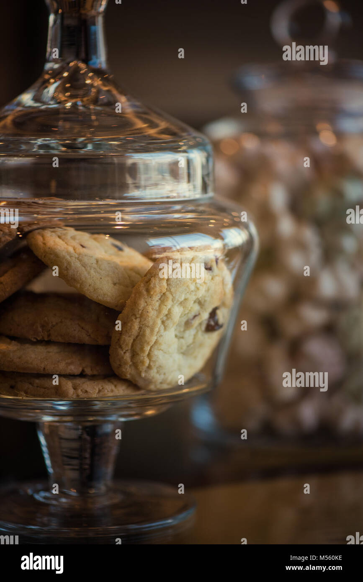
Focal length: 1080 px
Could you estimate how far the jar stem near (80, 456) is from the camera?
58.7 centimeters
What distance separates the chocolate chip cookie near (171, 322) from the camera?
53.6 centimeters
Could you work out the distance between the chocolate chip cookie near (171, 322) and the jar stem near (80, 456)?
10.3 centimeters
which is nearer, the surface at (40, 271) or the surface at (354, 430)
The surface at (40, 271)
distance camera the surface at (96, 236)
53.5 centimeters
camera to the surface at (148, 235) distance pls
54.2 centimeters
